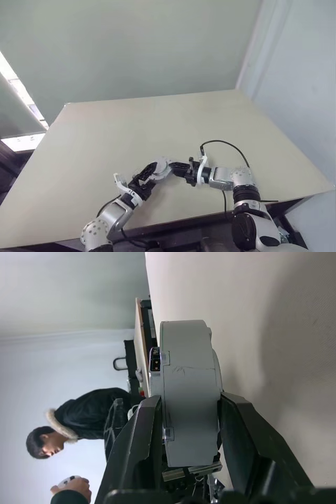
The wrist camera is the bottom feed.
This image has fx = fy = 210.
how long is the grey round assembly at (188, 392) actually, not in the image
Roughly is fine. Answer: About 77 mm
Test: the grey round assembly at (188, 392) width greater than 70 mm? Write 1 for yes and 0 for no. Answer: 0
